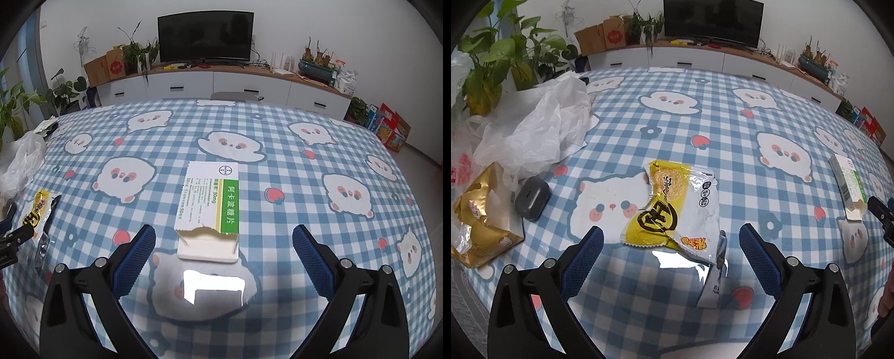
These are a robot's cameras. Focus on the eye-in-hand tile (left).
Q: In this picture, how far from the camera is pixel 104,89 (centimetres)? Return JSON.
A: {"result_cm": 110.3}
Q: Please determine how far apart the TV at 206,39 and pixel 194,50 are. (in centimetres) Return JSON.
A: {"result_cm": 13.0}
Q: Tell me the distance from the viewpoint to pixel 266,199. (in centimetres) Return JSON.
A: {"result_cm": 20.1}
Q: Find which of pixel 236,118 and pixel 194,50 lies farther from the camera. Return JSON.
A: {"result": "pixel 194,50"}
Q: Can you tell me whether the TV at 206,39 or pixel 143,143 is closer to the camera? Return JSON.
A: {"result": "pixel 143,143"}
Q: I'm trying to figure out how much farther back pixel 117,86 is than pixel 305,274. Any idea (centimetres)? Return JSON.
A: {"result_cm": 96.0}
